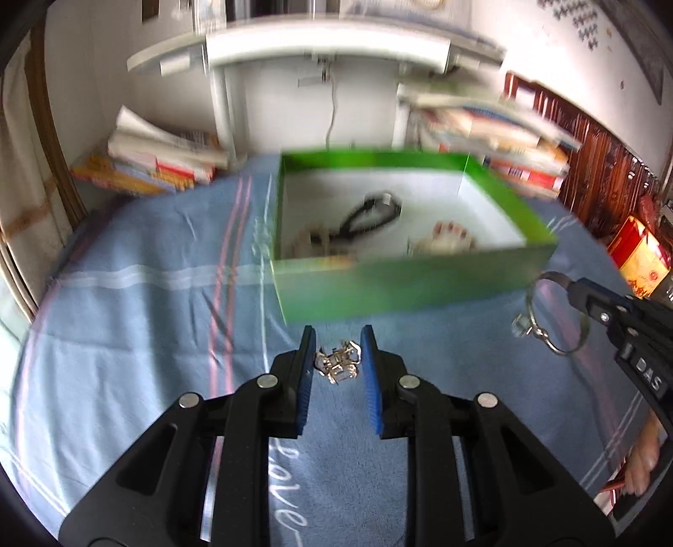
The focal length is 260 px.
Give the depth of the point at (396, 485) relative to the camera.

12.4 cm

What's the distance to the point at (490, 222) from the camera position?

30.7 cm

Find out if the point at (323, 181) is farther than 20 cm from the camera
True or false?

true

How far is the point at (515, 400) from where the picture was taken?

15.8 cm

The point at (323, 181) from the point at (515, 400), distance?

33.2 cm

